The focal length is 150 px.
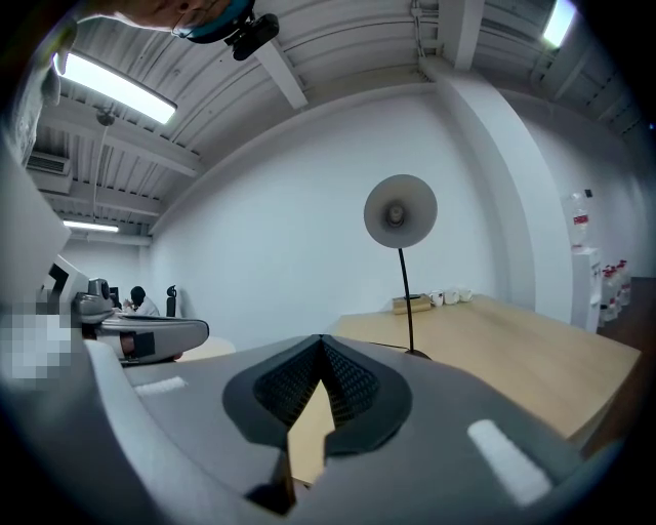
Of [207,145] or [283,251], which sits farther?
[207,145]

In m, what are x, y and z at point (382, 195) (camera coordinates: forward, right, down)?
(0.260, 0.105, -0.119)

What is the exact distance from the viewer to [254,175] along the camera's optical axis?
1.382 meters

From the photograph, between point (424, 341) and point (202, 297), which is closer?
point (424, 341)

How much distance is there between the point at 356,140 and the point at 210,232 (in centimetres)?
182.0

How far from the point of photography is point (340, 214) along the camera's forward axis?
110.9 cm

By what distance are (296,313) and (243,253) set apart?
774mm

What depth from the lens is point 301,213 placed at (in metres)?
1.206

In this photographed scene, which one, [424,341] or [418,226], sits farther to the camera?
[424,341]

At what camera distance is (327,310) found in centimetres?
113.4

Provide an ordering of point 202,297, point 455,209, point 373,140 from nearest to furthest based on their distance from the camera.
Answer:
point 455,209 → point 373,140 → point 202,297

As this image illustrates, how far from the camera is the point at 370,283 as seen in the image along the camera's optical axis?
1040mm

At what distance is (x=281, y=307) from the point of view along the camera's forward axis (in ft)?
4.135

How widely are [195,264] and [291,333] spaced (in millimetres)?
1624

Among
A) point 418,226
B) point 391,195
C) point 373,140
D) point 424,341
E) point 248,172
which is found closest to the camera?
point 391,195

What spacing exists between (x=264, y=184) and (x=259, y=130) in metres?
0.656

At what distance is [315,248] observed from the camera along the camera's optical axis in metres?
1.168

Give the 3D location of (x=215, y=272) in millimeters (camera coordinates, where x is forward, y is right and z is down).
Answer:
(1547, -1248, 134)

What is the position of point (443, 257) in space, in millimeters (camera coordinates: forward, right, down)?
(885, 784, -17)

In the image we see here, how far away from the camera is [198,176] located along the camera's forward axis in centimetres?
160.3

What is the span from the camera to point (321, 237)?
3.787ft

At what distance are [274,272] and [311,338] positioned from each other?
1257 millimetres

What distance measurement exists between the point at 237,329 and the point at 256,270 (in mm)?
727
